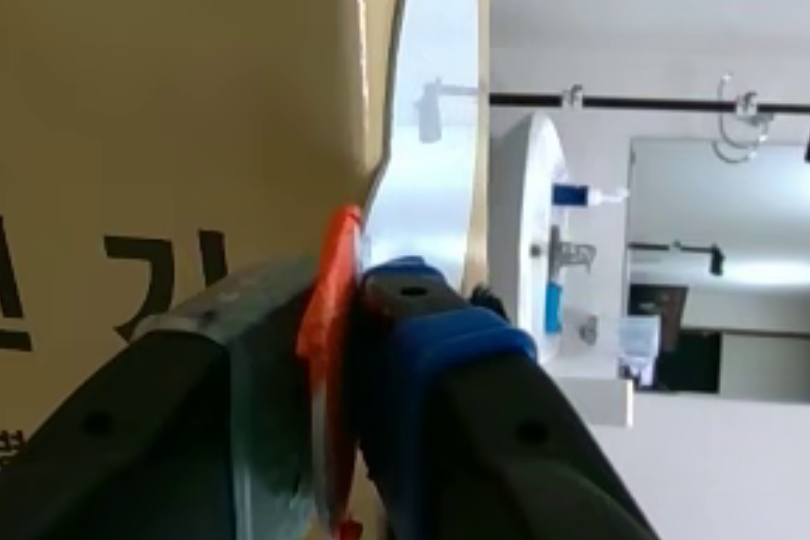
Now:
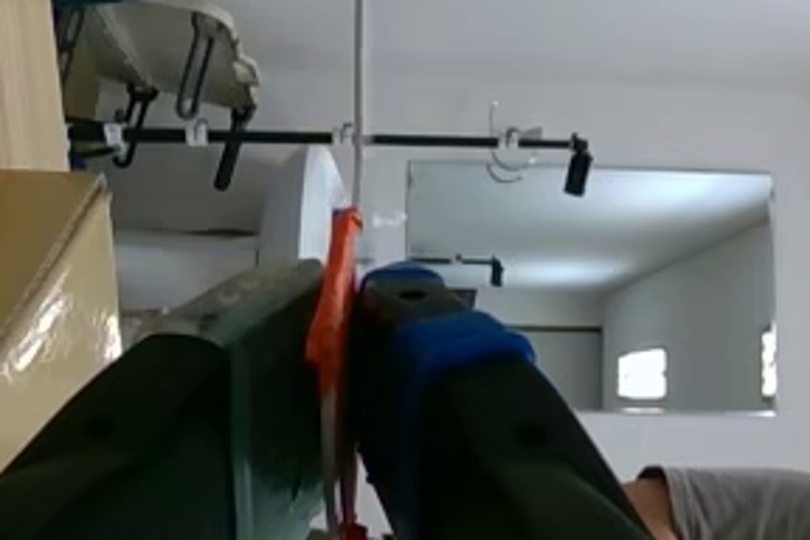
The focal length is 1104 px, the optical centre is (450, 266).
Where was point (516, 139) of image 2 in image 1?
[754, 103]
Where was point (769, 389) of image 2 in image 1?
out of view
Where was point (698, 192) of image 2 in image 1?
out of view
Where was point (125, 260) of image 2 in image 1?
hidden
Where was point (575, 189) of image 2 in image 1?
out of view
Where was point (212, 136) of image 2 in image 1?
hidden
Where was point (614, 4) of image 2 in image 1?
out of view
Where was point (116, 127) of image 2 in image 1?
hidden
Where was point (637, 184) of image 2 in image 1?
out of view
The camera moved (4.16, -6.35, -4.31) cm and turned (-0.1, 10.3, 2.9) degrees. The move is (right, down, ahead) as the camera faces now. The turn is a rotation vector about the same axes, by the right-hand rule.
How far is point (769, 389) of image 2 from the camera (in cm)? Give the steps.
In image 1: out of view, so can't triangulate
Estimated depth: about 259.0 cm
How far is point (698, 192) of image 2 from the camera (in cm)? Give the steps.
In image 1: out of view, so can't triangulate
Estimated depth: about 272.5 cm
